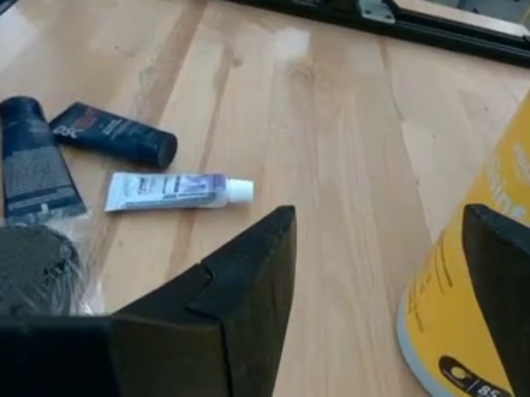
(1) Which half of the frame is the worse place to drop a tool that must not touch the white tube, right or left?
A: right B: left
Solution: B
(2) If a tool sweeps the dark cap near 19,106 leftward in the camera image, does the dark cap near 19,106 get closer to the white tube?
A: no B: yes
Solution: A
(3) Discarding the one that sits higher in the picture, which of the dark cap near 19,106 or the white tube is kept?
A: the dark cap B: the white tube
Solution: B
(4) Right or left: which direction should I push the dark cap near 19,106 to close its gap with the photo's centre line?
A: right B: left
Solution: A
